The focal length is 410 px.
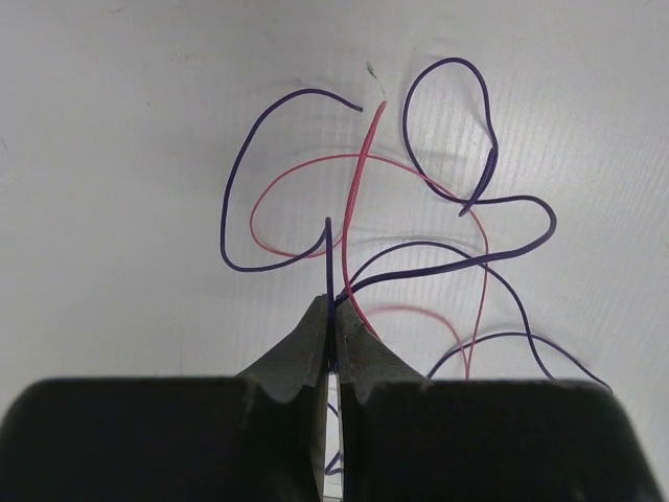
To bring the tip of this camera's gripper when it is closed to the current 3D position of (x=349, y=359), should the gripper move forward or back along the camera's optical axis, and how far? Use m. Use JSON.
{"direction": "back", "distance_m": 0.061}

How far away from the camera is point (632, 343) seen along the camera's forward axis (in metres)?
0.23

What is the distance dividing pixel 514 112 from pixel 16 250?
0.879 feet

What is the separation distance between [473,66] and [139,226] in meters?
0.18

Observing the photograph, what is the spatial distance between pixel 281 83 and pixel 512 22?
10.4 centimetres

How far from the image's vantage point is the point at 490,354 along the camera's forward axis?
234mm

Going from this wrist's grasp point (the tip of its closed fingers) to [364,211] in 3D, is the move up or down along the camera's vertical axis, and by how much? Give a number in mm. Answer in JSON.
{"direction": "up", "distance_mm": 40}

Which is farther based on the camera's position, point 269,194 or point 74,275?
point 74,275

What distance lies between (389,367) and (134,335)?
20.5cm

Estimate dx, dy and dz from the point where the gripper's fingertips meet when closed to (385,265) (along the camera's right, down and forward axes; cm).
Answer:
(2.7, -1.3, 6.7)

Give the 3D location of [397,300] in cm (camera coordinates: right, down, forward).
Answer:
(3.3, 2.3, 22.4)

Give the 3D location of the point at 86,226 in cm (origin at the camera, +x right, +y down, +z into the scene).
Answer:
(-13.3, -1.7, 21.6)

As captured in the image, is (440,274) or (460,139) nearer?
(460,139)

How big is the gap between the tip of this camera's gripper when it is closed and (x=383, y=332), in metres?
0.09

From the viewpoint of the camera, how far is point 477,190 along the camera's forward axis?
201mm

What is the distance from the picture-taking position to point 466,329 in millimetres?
229

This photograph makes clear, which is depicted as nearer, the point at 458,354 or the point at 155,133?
the point at 155,133

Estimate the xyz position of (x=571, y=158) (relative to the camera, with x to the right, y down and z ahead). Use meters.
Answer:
(0.111, -0.047, 0.193)

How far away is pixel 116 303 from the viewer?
9.15 inches

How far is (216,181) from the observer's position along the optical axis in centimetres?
20.4

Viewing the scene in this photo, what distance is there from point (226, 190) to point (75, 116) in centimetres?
7.9

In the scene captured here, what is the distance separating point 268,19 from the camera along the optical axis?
0.581 feet

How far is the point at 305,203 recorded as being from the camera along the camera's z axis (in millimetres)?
206

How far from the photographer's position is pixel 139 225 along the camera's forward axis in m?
0.21

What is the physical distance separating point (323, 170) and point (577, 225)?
13.0 cm
